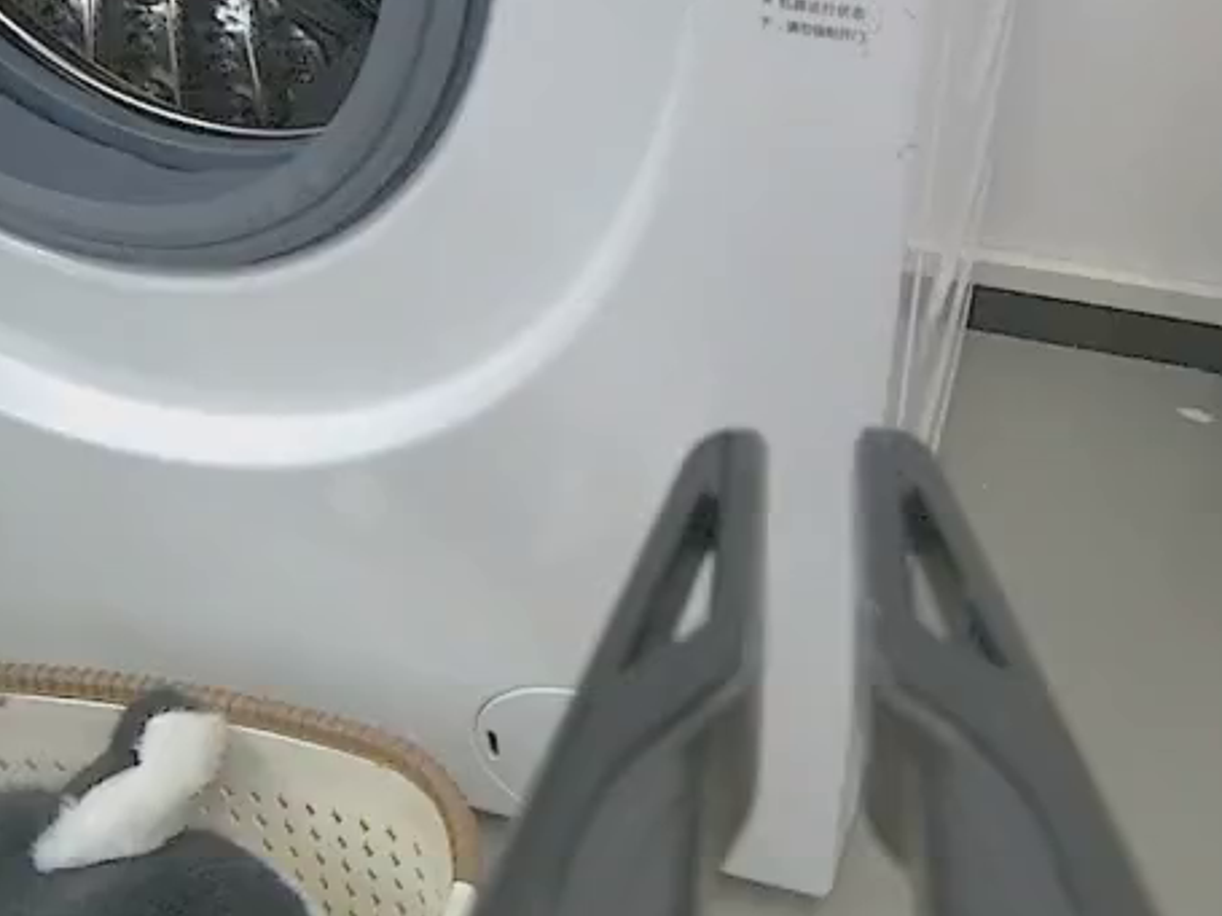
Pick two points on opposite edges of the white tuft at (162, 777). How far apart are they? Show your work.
Actual span ~ 7.8 cm
Opposite edges: (74, 866), (222, 717)
Span in the image = sqrt((222 - 74)**2 + (866 - 717)**2) = 210 px
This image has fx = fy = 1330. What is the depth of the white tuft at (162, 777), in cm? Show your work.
Distance = focal length * actual span / span in the image = 1330 * 7.8 / 210 = 49.4 cm
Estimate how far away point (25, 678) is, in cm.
54.3
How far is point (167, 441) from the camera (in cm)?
53.2
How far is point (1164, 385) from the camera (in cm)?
99.5
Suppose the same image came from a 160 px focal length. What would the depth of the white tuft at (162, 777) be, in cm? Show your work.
Distance = focal length * actual span / span in the image = 160 * 7.8 / 210 = 5.9 cm
